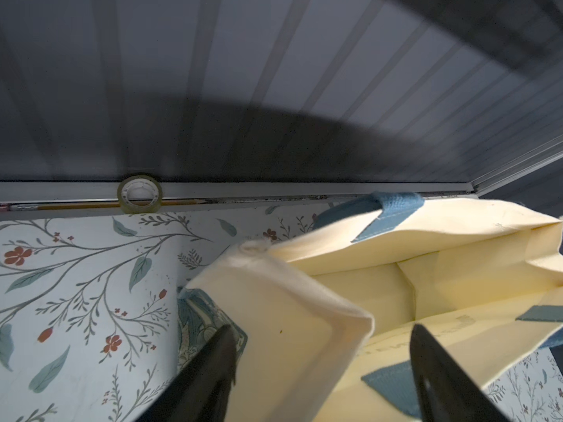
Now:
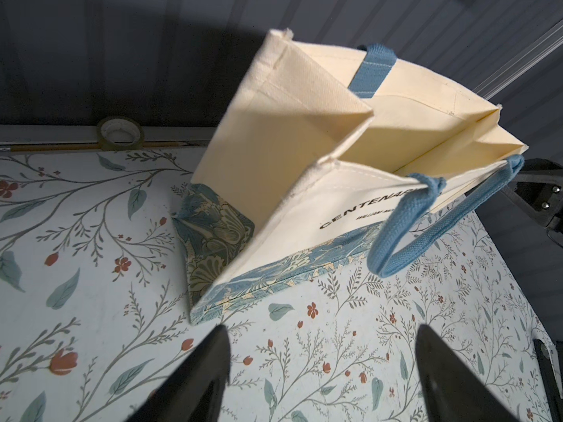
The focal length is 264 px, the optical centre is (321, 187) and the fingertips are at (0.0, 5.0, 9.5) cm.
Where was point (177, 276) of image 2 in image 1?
[166, 360]
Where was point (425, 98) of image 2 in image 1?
[465, 216]
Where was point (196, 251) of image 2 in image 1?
[191, 340]
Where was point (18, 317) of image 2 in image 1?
[0, 400]
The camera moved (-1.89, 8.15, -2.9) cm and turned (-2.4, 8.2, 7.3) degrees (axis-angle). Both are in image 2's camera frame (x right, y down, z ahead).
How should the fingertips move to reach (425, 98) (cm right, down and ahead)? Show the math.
Match in image 1: (465, 216)
Lens distortion: small, but non-square pixels can throw off triangulation
Depth by eye ≈ 24.0 cm
Right of the camera ≈ 9.5 cm
Down from the camera ≈ -7.6 cm
Offset = (right, down, depth) - fingertips = (9.5, -7.6, 24.0) - (0.0, 5.0, 9.5) = (9.5, -12.6, 14.5) cm
Would the fingertips close on that exact spot? no
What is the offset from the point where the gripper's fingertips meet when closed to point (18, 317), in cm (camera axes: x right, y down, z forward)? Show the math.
Match in image 1: (0, 400)
Lens distortion: small
With the camera's turn undone = (0, 400) rotated by (2.4, -8.2, -7.3) degrees = (-59, 471)
Parallax in y = 471 - 317 = 154 px
Pixels from centre = 471 - 187 = 284 px
Depth = (focal length × move down - pixels from centre × move ahead) / parallax = (264 × 8.15 - 284 × (-2.9)) / 154 = (2151.6 - (-823.6)) / 154 = 2975.2 / 154 = 19.3 cm
Right of the camera ≈ -22.2 cm
Down from the camera ≈ 8.9 cm
Offset = (right, down, depth) - fingertips = (-22.2, 8.9, 19.3) - (0.0, 5.0, 9.5) = (-22.2, 3.9, 9.8) cm
Would the fingertips close on that exact spot? no
